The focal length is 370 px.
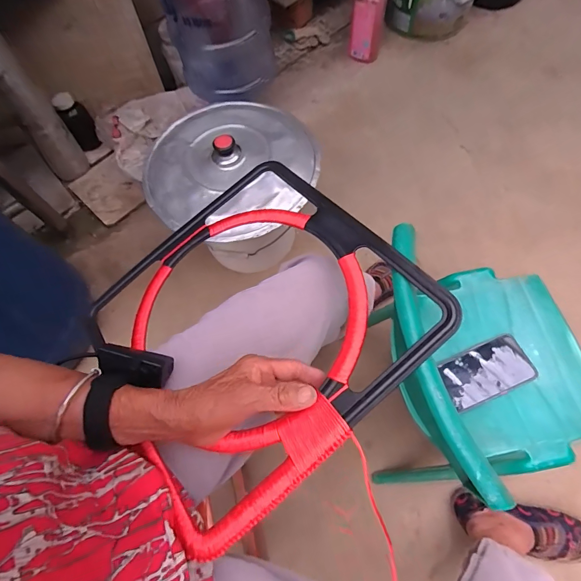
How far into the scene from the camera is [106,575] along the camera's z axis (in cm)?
25.7

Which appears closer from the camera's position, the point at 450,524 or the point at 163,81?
the point at 450,524

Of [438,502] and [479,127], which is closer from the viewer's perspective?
[438,502]

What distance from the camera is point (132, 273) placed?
0.49m

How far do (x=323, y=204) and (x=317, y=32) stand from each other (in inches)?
44.83

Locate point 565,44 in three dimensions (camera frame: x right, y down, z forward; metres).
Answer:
(0.921, -0.825, 1.239)

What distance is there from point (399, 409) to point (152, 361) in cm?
56.6

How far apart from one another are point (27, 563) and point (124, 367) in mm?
167

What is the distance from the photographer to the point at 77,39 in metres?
1.01

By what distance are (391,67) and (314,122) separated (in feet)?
1.20

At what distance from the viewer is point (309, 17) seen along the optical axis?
4.142 feet

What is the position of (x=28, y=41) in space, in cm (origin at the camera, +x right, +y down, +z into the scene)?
(-72.9, -69.3, 102.6)

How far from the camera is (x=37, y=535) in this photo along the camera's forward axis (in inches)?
8.59

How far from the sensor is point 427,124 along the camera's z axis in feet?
3.75

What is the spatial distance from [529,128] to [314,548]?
4.102 ft

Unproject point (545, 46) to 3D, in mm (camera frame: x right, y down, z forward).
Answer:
(850, -816, 1236)

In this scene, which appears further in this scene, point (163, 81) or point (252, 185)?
point (163, 81)

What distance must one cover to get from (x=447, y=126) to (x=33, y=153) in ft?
4.21

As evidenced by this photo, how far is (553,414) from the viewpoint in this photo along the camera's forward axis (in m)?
0.54

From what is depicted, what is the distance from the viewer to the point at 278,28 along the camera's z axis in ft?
4.06

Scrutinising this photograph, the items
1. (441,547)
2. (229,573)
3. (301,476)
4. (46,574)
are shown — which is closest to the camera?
(46,574)

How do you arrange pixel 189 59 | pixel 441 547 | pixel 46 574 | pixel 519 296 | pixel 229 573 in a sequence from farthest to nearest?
pixel 189 59, pixel 441 547, pixel 519 296, pixel 229 573, pixel 46 574

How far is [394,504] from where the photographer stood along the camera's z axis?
740 millimetres
